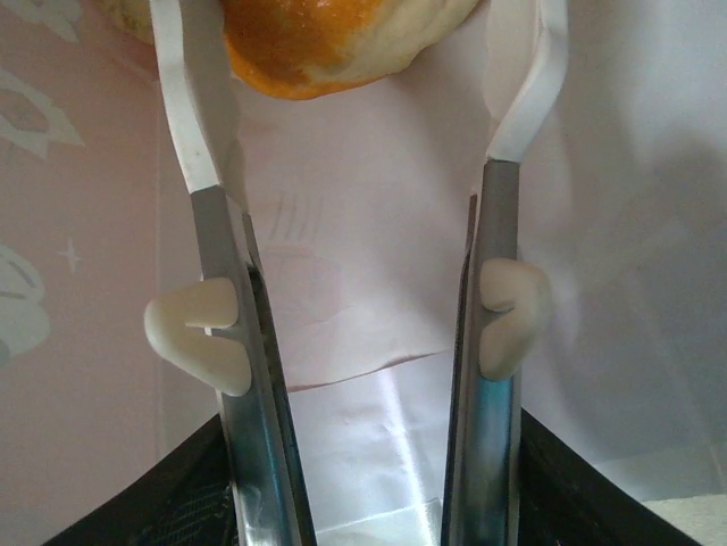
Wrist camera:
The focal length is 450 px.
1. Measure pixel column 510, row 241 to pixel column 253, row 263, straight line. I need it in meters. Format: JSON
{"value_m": 0.049}
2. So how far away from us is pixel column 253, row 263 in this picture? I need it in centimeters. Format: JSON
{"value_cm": 8.7}
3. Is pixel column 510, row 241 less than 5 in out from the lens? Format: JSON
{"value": true}
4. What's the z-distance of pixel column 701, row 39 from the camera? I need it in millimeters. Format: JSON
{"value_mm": 136}
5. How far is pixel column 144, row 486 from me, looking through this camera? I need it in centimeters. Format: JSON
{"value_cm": 6.4}
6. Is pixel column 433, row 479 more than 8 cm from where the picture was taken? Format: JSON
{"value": true}
